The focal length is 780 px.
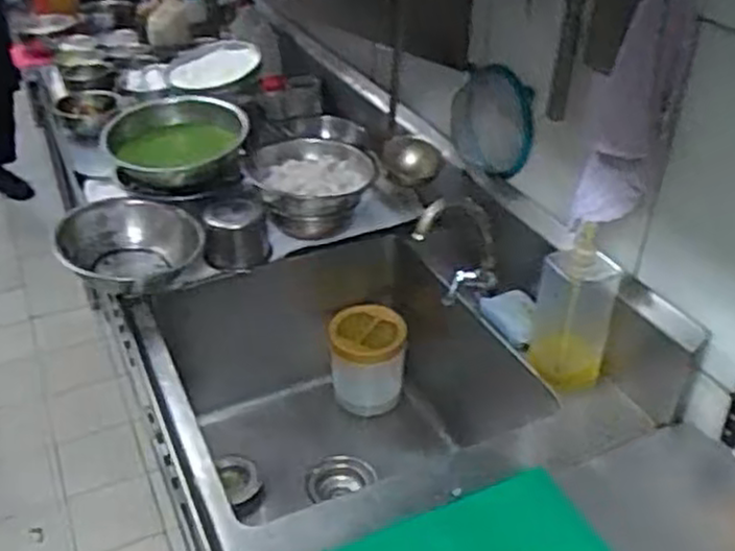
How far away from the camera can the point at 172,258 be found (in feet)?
4.80

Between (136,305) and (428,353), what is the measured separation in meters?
0.65

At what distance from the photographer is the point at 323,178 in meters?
1.55

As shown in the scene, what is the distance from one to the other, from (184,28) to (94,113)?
541mm

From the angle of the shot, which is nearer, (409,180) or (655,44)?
(655,44)

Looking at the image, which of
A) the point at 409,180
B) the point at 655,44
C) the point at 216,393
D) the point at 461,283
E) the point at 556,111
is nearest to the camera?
the point at 655,44

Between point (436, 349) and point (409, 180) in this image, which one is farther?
point (436, 349)

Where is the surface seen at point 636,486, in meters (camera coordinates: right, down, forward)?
(0.350, 0.275, 1.014)

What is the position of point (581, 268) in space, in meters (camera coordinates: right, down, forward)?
(0.300, -0.010, 1.096)

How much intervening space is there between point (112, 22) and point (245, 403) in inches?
56.23

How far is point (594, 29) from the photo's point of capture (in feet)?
3.58

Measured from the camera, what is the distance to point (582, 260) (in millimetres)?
1091

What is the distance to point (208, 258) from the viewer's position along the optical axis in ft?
4.82

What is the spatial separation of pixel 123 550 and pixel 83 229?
119.8cm

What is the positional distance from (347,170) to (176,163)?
0.34m

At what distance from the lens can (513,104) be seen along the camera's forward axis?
52.20 inches

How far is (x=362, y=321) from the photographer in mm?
1633

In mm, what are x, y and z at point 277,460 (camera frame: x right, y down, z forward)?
(-193, 396, 1662)

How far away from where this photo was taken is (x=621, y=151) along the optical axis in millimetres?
1018

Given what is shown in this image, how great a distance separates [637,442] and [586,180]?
0.37 metres

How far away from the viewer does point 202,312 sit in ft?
5.03

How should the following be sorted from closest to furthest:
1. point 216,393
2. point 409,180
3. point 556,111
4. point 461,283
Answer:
point 556,111 < point 461,283 < point 409,180 < point 216,393

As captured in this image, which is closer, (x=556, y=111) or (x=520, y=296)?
(x=556, y=111)
